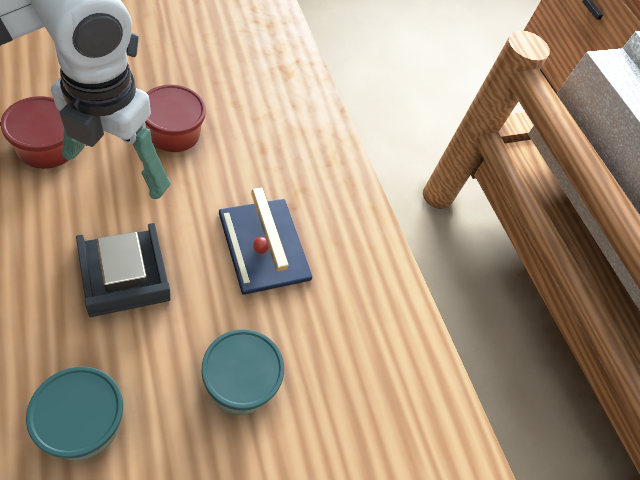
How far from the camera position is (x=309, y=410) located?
30.89 inches

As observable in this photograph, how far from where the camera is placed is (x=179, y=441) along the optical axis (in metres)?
0.733

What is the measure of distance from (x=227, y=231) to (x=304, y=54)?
0.456 m

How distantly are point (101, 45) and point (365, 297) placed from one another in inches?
20.98

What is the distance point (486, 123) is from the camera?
5.357 ft

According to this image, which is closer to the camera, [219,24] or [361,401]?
[361,401]

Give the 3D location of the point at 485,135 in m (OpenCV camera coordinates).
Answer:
(0.473, -0.299, 1.665)

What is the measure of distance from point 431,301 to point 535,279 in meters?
0.811

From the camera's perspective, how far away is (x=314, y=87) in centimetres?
111.3

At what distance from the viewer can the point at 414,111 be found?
86.96 inches

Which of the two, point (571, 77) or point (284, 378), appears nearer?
point (284, 378)

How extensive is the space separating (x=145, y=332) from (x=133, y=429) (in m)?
0.130

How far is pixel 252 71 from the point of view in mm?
1104

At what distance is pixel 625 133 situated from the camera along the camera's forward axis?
4.321 ft

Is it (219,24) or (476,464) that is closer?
(476,464)

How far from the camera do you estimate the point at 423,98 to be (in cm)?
225.7

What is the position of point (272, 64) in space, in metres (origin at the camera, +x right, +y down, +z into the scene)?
(-0.092, -0.339, 1.125)

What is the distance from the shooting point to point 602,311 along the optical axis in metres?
1.406

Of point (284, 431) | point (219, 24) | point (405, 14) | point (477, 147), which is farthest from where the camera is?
point (405, 14)

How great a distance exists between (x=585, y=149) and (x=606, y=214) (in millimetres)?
166

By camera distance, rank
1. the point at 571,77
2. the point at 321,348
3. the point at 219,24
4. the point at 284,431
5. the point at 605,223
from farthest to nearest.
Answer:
the point at 571,77 → the point at 605,223 → the point at 219,24 → the point at 321,348 → the point at 284,431

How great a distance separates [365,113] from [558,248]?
0.939m

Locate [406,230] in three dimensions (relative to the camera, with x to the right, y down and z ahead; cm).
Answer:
(28.3, -3.1, 190.5)
